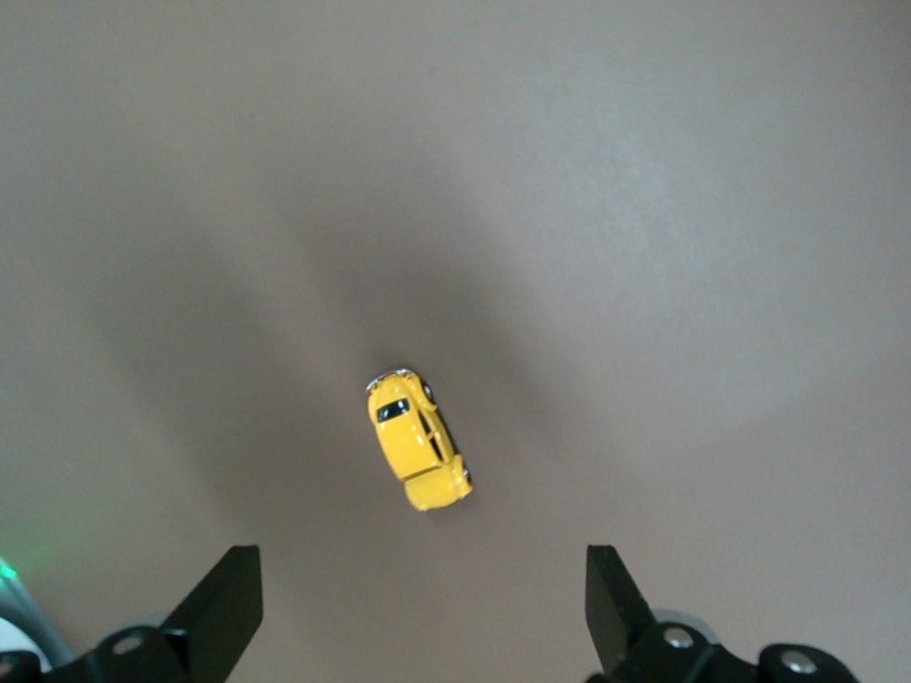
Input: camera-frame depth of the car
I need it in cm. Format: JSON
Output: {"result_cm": 38.4}
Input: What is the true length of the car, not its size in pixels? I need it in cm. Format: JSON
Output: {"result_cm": 10.6}
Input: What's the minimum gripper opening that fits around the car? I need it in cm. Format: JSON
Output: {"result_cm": 4.9}
